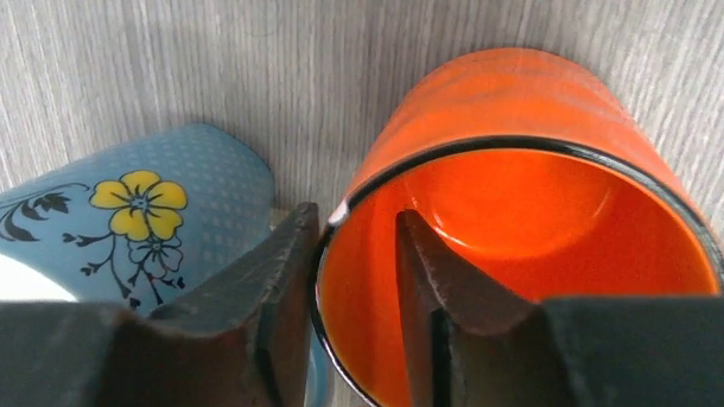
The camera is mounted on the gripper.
Camera's-eye view: which sideways move, right or left, would carry the gripper clear of the cup near (115, 231)?
Answer:
Right.
After a 90-degree counterclockwise rotation of the image, is the orange mug near (584, 180) positioned below or above the cup near (115, 231)?
Answer:
Above.
For a narrow frame that holds only half the photo, left or right, which half should go in so the orange mug near (584, 180) is excluded?
Answer:
Left.
